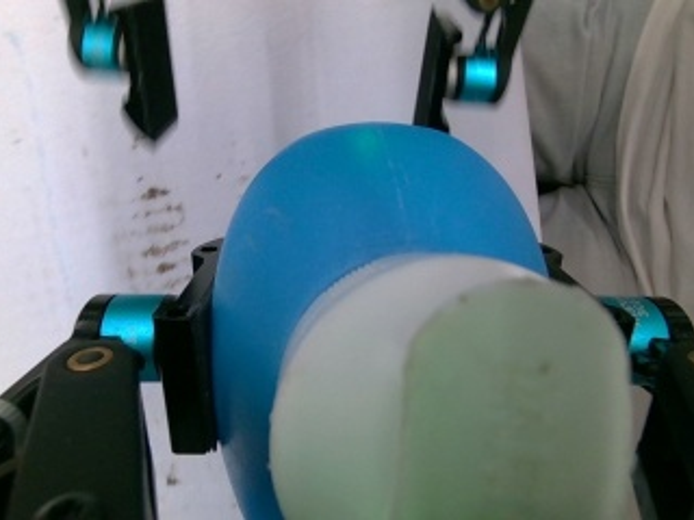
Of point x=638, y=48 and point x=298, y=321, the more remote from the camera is point x=638, y=48.
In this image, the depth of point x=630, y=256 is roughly 41.9 cm.
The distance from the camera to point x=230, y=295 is 8.3 cm.
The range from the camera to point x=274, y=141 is 28.7 cm.
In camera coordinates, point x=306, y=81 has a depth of 28.7 cm.
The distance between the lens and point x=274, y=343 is 7.5 cm.
